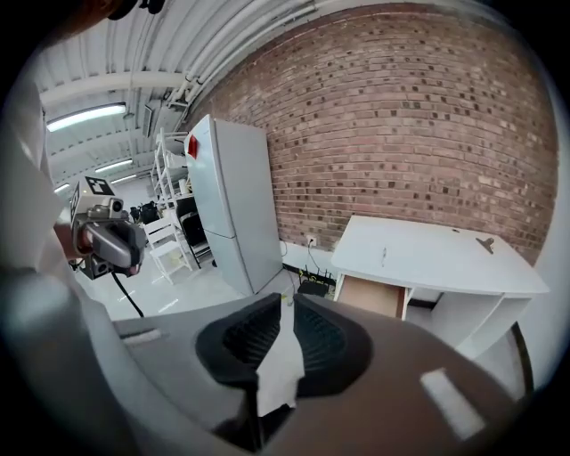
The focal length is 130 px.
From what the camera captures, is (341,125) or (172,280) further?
(172,280)

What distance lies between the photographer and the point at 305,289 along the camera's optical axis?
1250mm

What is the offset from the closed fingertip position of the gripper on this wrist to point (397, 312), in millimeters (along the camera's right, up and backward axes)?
(499, -320, -317)

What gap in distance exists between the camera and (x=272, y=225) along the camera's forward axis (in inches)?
53.14

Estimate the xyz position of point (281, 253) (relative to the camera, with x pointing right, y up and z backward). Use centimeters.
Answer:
(-4.0, -31.2, -156.5)

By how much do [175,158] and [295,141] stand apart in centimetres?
172.9

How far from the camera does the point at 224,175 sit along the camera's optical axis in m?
0.845

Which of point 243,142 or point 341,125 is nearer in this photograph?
point 341,125

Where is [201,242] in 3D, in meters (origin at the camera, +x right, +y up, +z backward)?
(-1.283, -0.241, -1.859)

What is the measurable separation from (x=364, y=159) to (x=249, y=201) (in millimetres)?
924

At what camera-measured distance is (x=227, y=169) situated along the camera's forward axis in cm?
85.1

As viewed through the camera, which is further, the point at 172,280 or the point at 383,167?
the point at 172,280

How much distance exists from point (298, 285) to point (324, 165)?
3.856 feet

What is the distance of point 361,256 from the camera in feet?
1.652

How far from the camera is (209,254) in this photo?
6.755 ft

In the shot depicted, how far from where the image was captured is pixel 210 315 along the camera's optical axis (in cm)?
6.4

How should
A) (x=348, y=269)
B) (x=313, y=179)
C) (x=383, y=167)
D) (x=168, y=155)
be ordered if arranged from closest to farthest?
1. (x=348, y=269)
2. (x=383, y=167)
3. (x=313, y=179)
4. (x=168, y=155)

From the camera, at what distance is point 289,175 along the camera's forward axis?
3.906ft

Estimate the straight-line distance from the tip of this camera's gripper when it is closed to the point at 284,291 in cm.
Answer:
133.0

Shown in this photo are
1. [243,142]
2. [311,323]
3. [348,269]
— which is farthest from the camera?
[243,142]

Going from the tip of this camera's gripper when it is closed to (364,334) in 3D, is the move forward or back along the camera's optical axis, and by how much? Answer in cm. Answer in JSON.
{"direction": "back", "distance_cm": 5.8}

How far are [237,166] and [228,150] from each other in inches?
5.21

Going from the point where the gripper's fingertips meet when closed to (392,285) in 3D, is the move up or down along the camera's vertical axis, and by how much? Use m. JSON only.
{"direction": "down", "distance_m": 0.239}

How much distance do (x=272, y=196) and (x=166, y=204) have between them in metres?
2.304

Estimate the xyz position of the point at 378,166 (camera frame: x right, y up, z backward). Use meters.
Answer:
(0.631, 0.415, -0.759)

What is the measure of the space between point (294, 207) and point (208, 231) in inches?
33.65

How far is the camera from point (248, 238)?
110.9 cm
